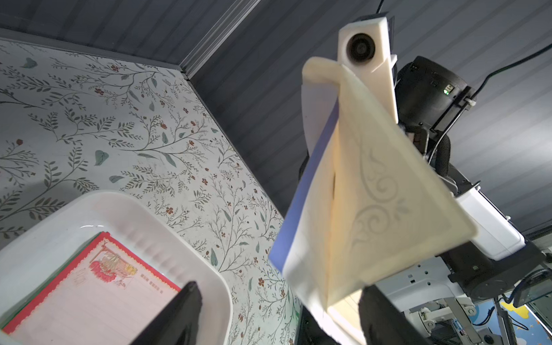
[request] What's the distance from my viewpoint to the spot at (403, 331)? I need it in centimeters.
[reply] 6.8 centimeters
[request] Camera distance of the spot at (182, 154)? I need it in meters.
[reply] 0.521 meters
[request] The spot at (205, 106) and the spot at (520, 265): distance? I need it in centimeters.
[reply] 80.2 centimeters
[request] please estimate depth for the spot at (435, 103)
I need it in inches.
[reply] 8.6 inches
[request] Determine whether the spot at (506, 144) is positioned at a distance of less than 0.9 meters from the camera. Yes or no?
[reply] yes
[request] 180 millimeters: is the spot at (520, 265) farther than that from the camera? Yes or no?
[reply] yes
